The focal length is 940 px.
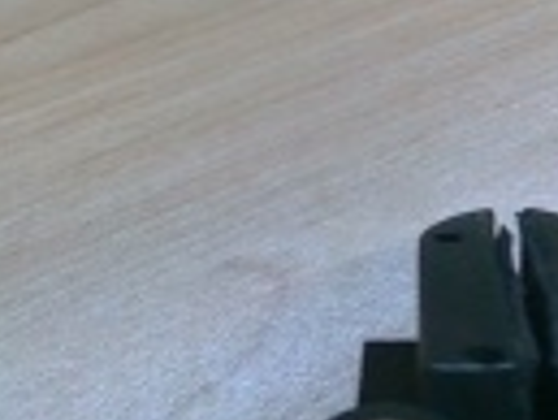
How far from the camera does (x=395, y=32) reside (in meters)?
0.134

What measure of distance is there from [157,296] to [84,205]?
0.054 ft

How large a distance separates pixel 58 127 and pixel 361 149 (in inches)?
1.60

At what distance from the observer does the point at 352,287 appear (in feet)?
0.381

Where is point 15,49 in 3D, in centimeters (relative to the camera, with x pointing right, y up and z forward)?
(-3.6, 2.2, 13.8)

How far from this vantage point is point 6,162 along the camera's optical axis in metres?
0.129

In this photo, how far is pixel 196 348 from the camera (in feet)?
0.375

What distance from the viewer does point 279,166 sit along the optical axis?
125 millimetres

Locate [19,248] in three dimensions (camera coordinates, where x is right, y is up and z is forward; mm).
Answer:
(-32, -5, 123)

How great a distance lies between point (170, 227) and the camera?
12.2cm

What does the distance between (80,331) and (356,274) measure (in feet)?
0.111

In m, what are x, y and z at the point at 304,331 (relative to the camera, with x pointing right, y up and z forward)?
(0.003, -0.015, 0.114)

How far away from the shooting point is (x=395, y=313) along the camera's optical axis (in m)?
0.114

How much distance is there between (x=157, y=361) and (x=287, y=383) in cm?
1.6

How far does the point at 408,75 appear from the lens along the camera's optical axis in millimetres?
130

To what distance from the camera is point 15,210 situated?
0.413 ft
